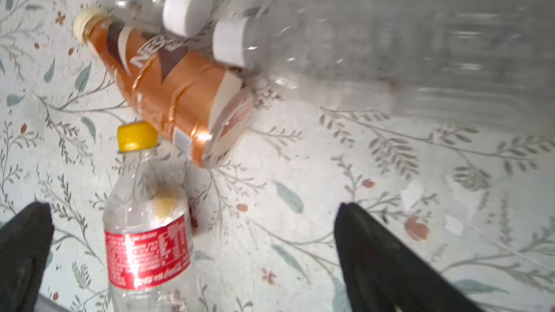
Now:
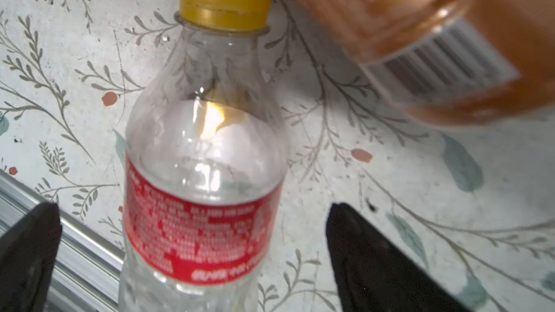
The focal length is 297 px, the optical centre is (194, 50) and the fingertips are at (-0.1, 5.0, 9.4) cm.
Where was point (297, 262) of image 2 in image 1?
[239, 308]
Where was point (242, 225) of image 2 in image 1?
[153, 244]
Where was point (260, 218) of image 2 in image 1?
[164, 241]
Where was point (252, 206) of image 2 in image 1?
[155, 232]
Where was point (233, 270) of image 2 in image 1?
[155, 277]
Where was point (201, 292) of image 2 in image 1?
[142, 297]
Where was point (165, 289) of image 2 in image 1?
[125, 301]
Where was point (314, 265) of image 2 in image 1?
[250, 307]
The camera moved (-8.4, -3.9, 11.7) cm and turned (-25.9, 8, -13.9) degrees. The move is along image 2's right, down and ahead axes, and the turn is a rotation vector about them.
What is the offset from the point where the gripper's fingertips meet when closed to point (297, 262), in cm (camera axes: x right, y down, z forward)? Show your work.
Match in image 1: (239, 308)
Lens distortion: small
Without the rotation = (239, 308) rotated by (25.9, -8, 13.9) degrees = (156, 129)
Disparity in x = 156 - 297 = -141 px
Pixels from centre = 156 - 194 = -38 px
Depth = (focal length * move right - pixels from centre * move ahead) / disparity = (297 * (-8.4) - (-38) * 11.7) / (-141) = (-2494.8 - (-444.6)) / (-141) = -2050.2 / (-141) = 14.5 cm
Right of the camera ~ 5.1 cm
Down from the camera ~ 9.7 cm
From the fingertips = (right, down, depth) - fingertips = (5.1, 9.7, 14.5) - (-0.1, 5.0, 9.4) = (5.2, 4.7, 5.1) cm
Between the fingers? no
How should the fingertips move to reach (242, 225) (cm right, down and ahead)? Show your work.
Match in image 1: (153, 244)
Lens distortion: small
Without the rotation = (153, 244) rotated by (25.9, -8, 13.9) degrees = (94, 75)
Disparity in y = 75 - 225 = -150 px
Pixels from centre = 75 - 50 = 25 px
Depth = (focal length * move down - pixels from centre * move ahead) / disparity = (297 * (-3.9) - 25 * 11.7) / (-150) = (-1158.3 - 292.5) / (-150) = -1450.8 / (-150) = 9.7 cm
Right of the camera ~ 1.6 cm
Down from the camera ~ 5.3 cm
From the fingertips = (right, down, depth) - fingertips = (1.6, 5.3, 9.7) - (-0.1, 5.0, 9.4) = (1.7, 0.3, 0.3) cm
Between the fingers? yes
